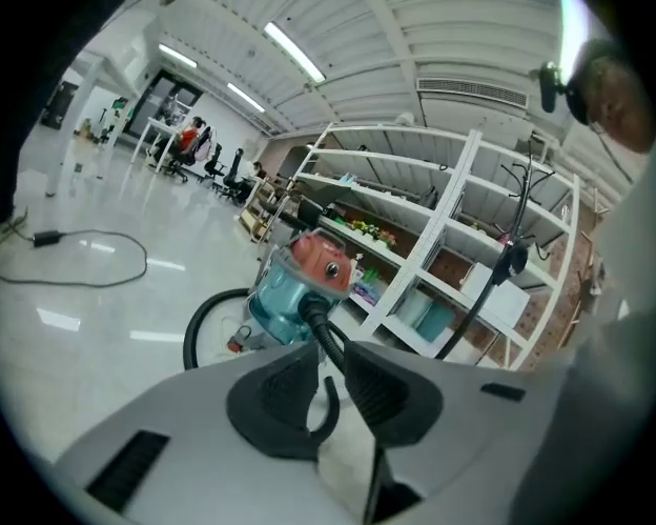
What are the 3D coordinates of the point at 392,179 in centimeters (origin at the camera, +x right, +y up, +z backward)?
(78.7, 101.8, -173.0)

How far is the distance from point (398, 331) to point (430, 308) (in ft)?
1.168

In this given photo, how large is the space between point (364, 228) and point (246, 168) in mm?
3315

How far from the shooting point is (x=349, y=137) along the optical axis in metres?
1.981

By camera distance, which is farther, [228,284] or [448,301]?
[448,301]

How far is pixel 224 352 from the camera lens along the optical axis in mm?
413

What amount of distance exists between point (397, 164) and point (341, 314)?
5.027ft

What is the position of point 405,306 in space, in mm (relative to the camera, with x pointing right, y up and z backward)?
(677, -389, -1286)

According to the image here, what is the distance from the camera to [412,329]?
46.49 inches

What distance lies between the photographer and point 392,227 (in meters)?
1.848

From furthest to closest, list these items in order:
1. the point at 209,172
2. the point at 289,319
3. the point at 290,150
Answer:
the point at 209,172
the point at 290,150
the point at 289,319

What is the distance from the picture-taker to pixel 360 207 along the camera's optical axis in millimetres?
2134

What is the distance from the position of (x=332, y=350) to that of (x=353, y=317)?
3.385ft

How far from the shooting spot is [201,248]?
0.881 m

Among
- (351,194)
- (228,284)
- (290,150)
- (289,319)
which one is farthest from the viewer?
(290,150)

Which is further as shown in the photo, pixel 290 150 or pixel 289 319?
pixel 290 150

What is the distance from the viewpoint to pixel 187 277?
596 millimetres

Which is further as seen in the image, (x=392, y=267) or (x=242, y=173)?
(x=242, y=173)

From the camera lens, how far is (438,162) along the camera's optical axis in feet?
4.721

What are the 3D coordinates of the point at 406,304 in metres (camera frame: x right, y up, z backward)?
(0.684, -0.369, -1.281)

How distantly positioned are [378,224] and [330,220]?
28.12 inches

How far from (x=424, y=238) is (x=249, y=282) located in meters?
1.216

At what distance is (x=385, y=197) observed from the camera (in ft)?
4.234
